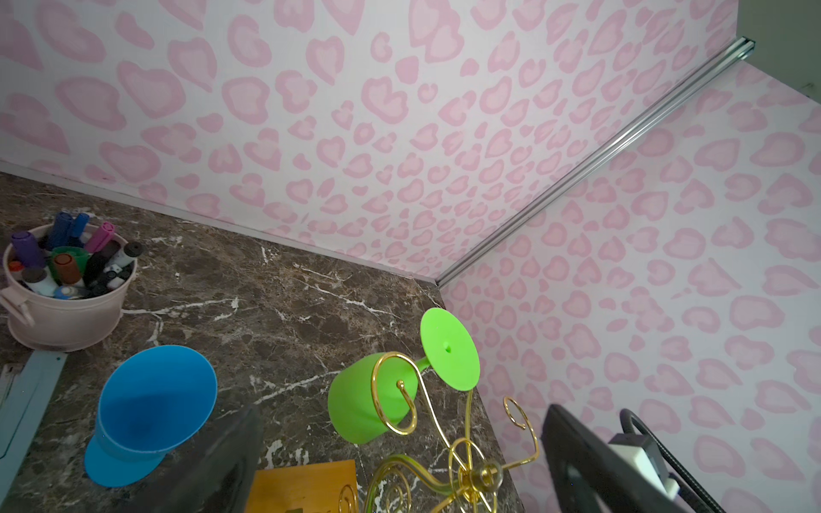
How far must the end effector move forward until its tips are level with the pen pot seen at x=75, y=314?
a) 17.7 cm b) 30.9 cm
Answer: a)
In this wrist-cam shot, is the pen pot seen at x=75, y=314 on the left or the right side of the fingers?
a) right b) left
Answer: b)
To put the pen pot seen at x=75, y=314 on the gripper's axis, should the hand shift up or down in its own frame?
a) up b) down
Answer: b)
